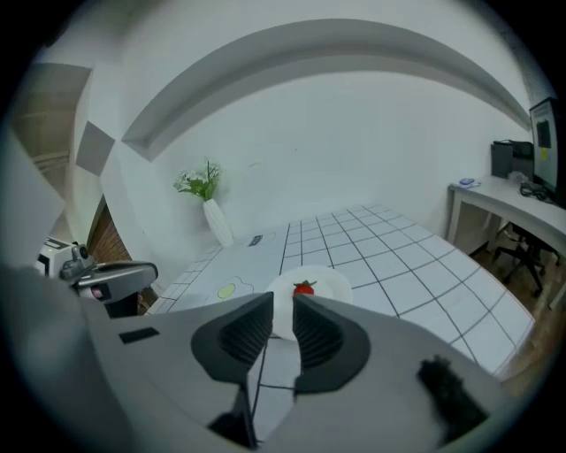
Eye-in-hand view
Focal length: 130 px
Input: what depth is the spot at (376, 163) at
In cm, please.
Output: 44.6 cm from the camera.
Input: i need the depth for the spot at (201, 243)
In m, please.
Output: Maybe 0.679 m.
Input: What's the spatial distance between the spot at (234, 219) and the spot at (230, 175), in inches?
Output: Around 7.9 in, point to point.
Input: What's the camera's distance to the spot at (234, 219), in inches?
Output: About 23.8 in from the camera.
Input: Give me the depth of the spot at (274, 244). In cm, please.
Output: Close to 44.0 cm.
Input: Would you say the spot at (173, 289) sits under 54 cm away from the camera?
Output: Yes
